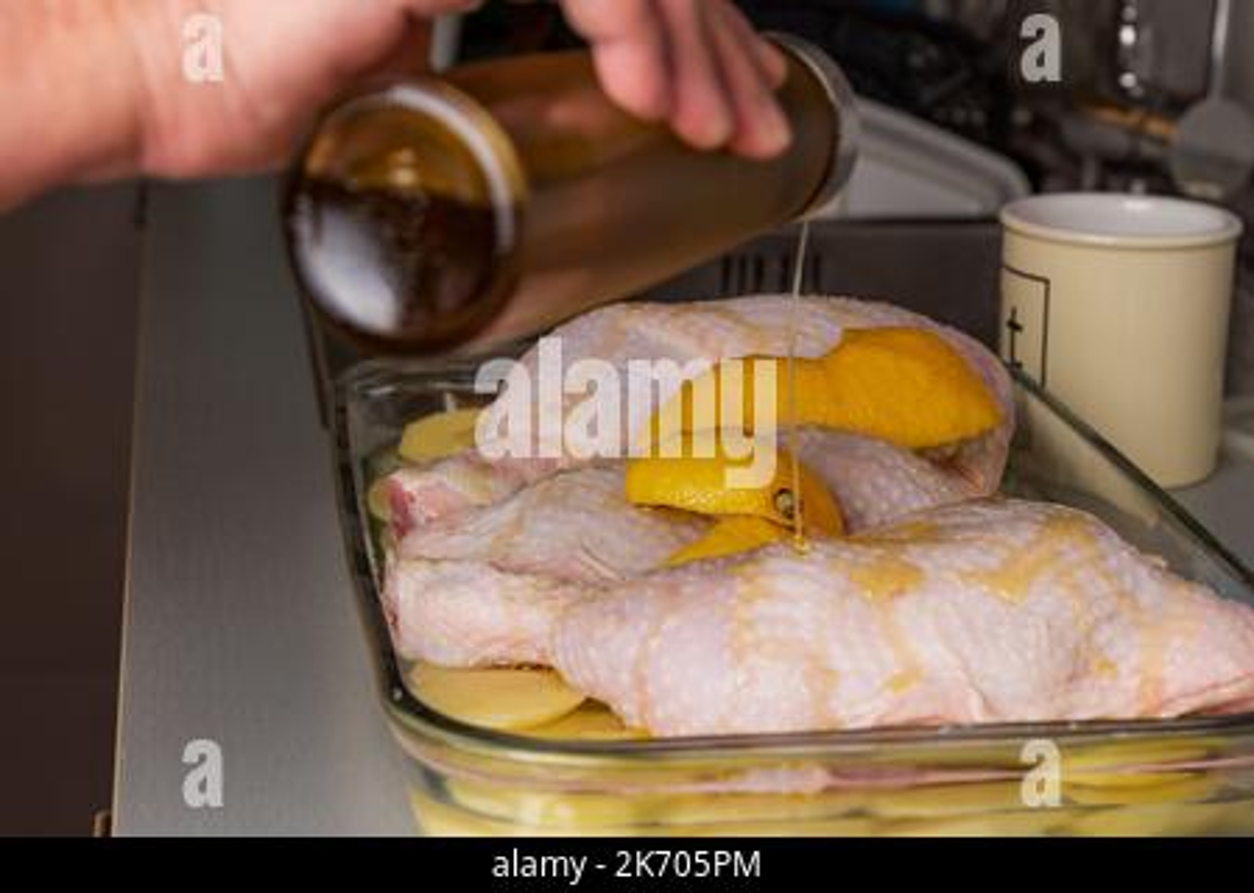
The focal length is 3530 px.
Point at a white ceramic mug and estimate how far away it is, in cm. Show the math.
Pixel: (1124, 319)
Edge pixels: (1065, 193), (1199, 478)
Span in the image = √((1199 - 1065)² + (478 - 193)²) = 315 px
True span ≈ 11.8 cm
Depth = focal length · true span / span in the image = 3530 · 11.8 / 315 = 132.2 cm
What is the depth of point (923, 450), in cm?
121.1
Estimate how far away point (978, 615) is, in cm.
105.1
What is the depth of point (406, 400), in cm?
130.6
